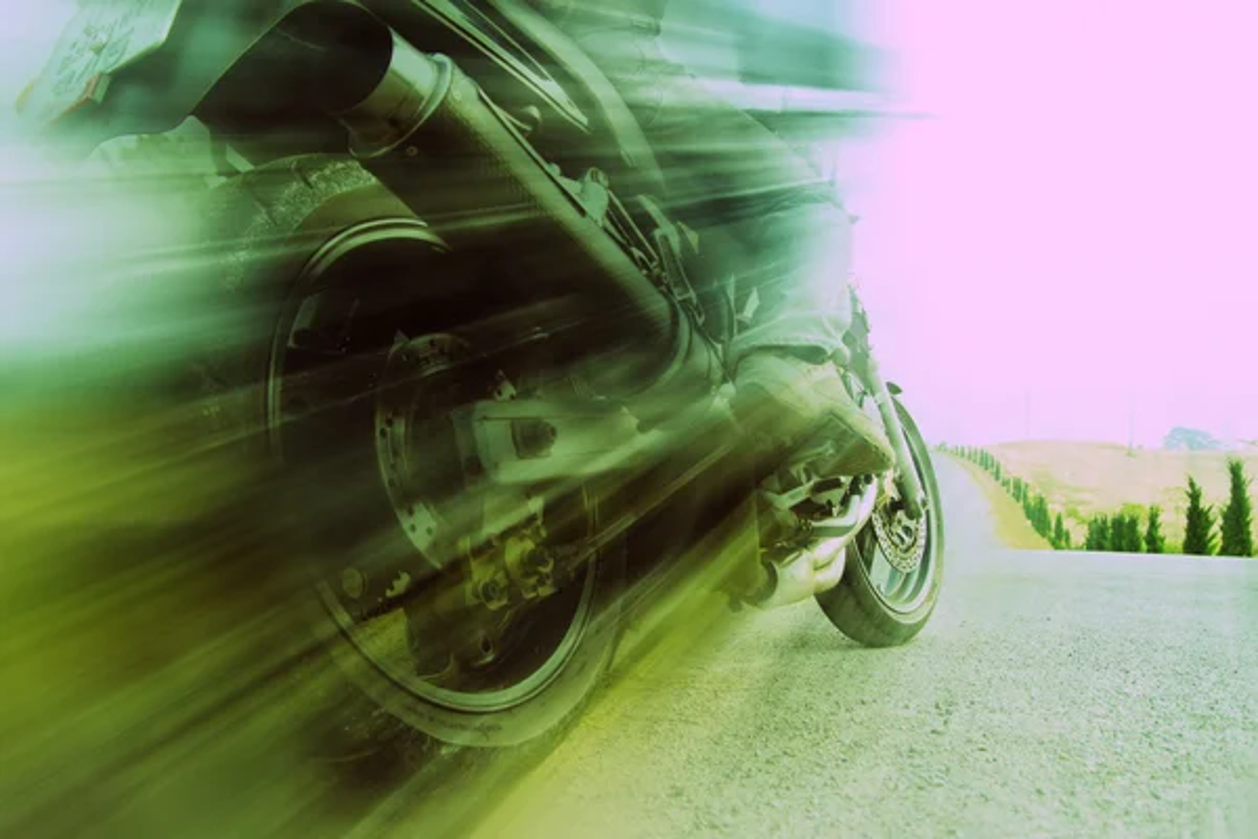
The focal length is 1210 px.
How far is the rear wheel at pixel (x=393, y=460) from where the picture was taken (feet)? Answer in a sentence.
I'd estimate 4.1 ft.
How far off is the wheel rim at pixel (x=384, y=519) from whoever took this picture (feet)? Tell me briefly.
Around 4.0 ft.
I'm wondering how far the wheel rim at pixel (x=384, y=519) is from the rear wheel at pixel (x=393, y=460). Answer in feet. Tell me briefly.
About 0.2 ft apart.
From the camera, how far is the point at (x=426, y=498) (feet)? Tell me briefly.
About 4.1 ft from the camera.
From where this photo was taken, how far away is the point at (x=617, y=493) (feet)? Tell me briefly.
About 4.6 ft.
